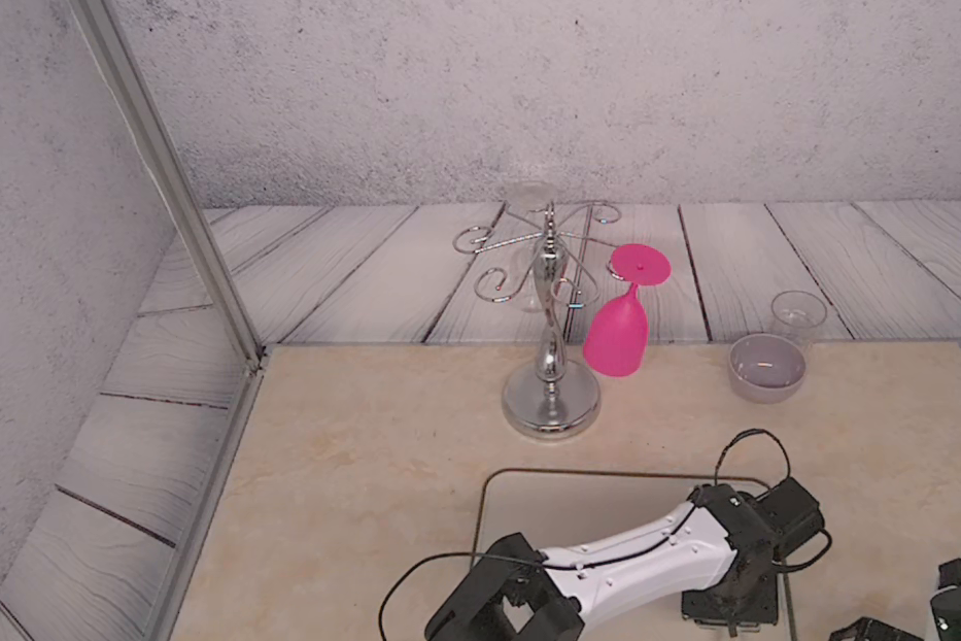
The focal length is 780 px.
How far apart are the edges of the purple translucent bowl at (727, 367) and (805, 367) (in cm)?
11.4
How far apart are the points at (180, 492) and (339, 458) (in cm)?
21.6
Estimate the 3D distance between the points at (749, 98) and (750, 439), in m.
0.451
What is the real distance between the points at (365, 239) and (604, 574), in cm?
73.3
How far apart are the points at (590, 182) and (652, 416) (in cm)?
34.6
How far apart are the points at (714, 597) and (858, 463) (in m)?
0.408
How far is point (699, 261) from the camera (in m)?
1.152
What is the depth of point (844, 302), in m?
1.215
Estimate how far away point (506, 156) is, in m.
1.028
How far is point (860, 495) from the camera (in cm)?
105.9
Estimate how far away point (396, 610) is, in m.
0.573
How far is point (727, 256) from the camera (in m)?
1.147
